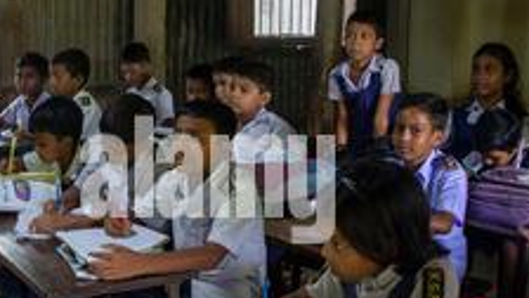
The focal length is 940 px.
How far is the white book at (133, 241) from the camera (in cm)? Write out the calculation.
Edges: (63, 249), (165, 234)
Real size ≈ 31.8 cm
Size in pixels = √((165 - 63)² + (249 - 234)²) = 103 px
Distance from the camera = focal length · real size / size in pixels = 940 · 31.8 / 103 = 290.2 cm
